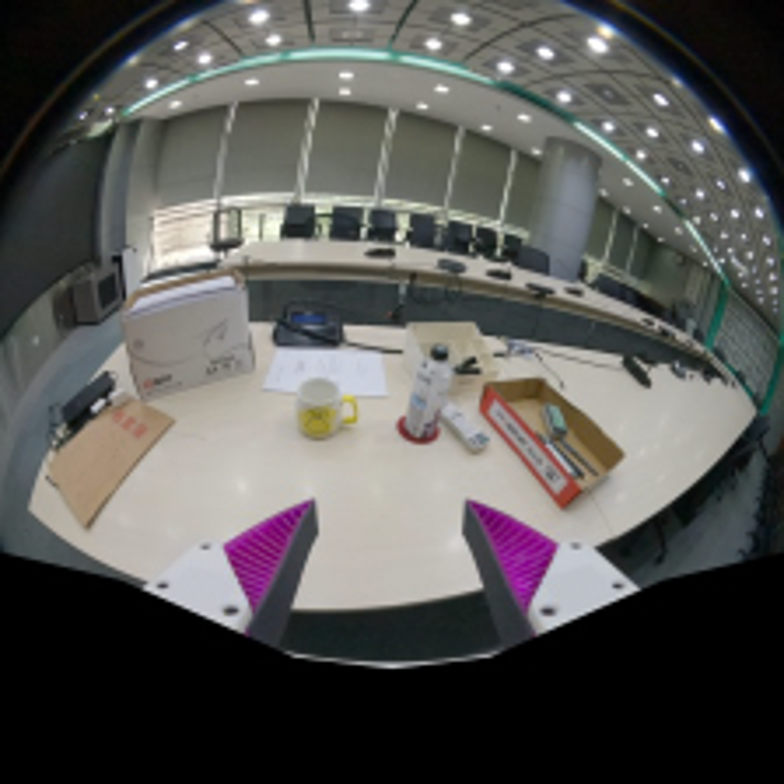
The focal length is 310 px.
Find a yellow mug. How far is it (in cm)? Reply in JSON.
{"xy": [320, 404], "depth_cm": 52.9}
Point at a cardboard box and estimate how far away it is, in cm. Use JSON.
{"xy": [512, 421], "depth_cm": 62.7}
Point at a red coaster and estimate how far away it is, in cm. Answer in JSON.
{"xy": [400, 421], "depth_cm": 65.0}
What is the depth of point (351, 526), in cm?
43.5
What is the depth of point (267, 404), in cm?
62.9
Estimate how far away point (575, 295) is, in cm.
238.6
